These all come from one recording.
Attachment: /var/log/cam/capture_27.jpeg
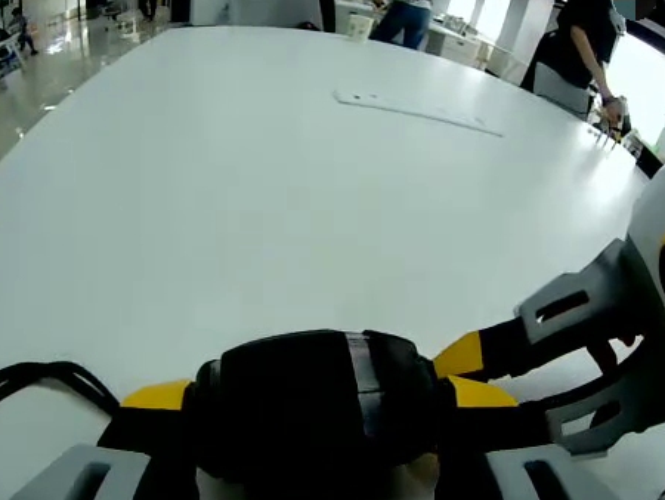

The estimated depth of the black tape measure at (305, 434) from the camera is 6.6 centimeters.
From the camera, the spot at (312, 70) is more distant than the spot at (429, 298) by 28.3 centimeters.
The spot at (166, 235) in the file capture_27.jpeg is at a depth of 20.1 centimeters.
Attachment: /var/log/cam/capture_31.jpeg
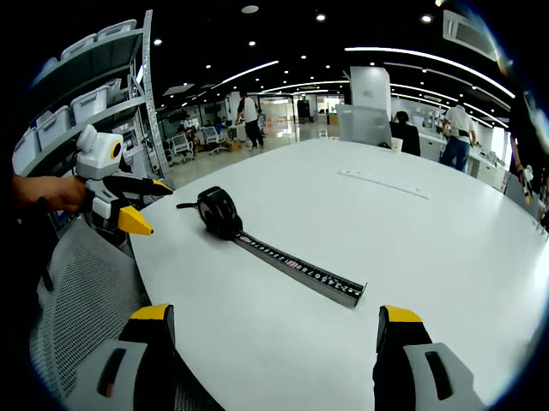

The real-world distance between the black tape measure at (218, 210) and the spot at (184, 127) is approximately 554.8 centimeters.
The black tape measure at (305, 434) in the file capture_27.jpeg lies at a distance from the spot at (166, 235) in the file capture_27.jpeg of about 18.3 centimeters.
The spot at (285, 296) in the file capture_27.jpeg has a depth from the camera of 18.9 centimeters.
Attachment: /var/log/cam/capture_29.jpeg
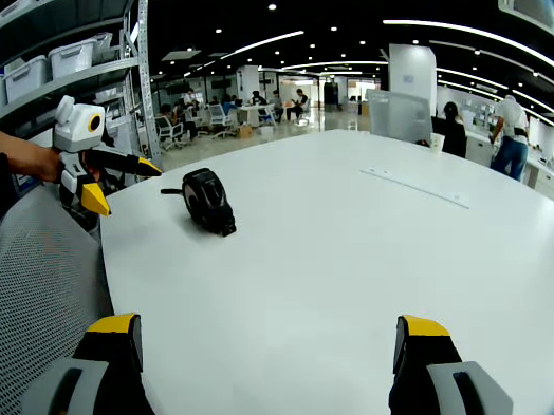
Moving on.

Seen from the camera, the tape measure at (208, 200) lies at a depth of 30.6 centimeters.
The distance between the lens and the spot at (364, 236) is 30.2 centimeters.
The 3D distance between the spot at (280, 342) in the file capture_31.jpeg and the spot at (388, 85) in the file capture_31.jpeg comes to 539.5 centimeters.
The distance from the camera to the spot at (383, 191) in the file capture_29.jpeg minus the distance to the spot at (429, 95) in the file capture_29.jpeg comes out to -300.1 centimeters.
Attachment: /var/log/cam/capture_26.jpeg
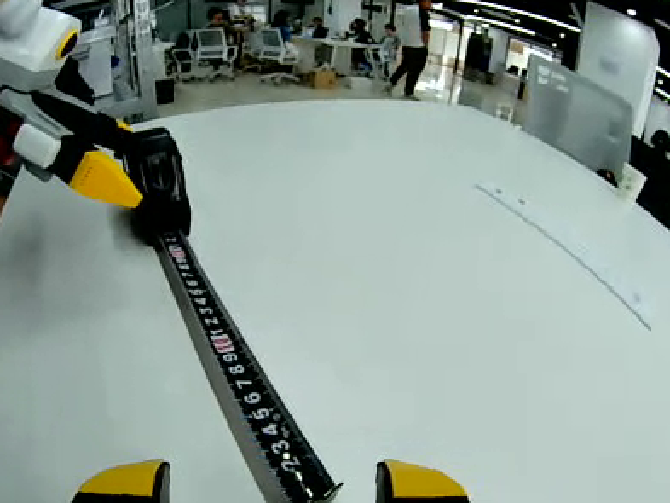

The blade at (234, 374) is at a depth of 17.5 centimeters.
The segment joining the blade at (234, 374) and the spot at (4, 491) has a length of 14.8 centimeters.
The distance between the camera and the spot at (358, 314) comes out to 24.0 centimeters.
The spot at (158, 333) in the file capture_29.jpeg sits 16.9 centimeters from the camera.
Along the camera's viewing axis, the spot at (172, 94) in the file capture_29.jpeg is 462.6 centimeters out.
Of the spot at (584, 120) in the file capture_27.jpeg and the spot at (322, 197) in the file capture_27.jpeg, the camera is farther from the spot at (584, 120) in the file capture_27.jpeg.
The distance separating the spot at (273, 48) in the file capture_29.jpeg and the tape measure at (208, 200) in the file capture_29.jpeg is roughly 569.2 centimeters.
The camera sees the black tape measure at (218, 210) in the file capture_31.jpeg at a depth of 29.4 centimeters.
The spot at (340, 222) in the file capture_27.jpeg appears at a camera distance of 24.0 centimeters.
